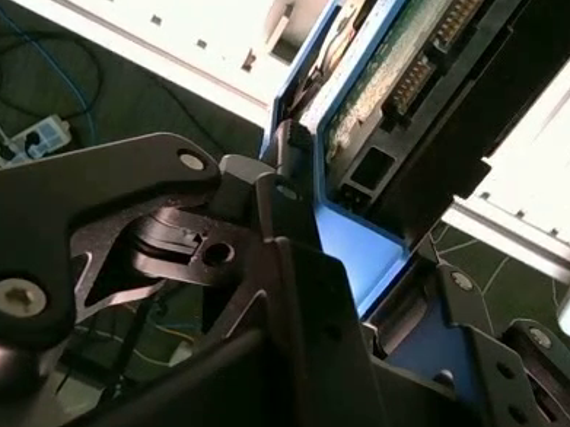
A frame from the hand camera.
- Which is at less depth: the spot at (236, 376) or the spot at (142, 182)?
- The spot at (236, 376) sits closer.
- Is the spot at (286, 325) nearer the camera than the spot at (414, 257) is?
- yes
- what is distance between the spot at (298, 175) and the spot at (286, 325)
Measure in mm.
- About 61 mm apart.
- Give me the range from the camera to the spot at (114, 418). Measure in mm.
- About 64 mm from the camera.
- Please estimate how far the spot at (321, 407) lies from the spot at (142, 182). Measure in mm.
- Around 49 mm, point to point.
